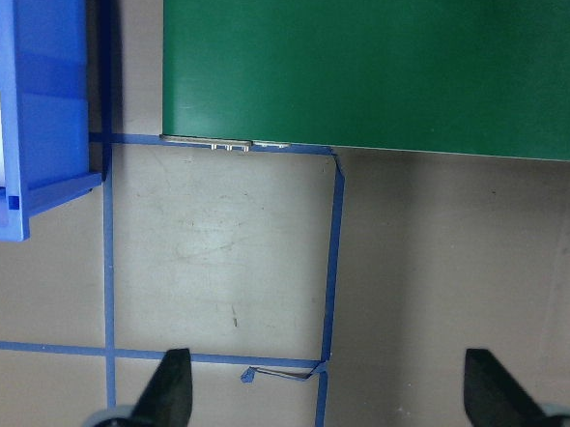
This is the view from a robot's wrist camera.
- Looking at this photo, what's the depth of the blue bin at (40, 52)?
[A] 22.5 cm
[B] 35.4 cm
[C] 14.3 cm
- B
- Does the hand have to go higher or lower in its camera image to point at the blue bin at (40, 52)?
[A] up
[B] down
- A
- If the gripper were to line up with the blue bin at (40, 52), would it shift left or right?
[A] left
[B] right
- A
